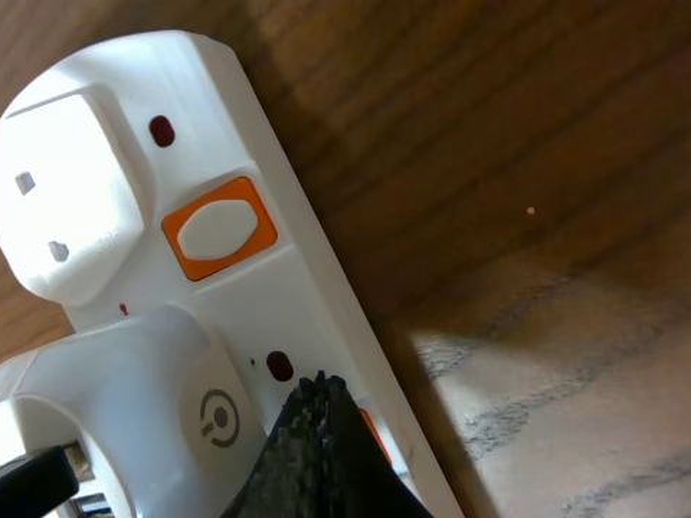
The point at x=544, y=65 lies at roughly 9 cm from the camera.
Of the point at x=400, y=307 and the point at x=540, y=33, the one farther from the camera is the point at x=400, y=307.
Between the point at x=601, y=325 and the point at x=174, y=495, the one that lies farther from the camera is the point at x=601, y=325.
Looking through the camera, the point at x=192, y=348 is about 8 cm away.
The point at x=688, y=284 appears at a camera distance of 10 cm.
Measured in 3D, the distance from the point at x=688, y=284 to the point at x=544, y=65 is 5 cm.
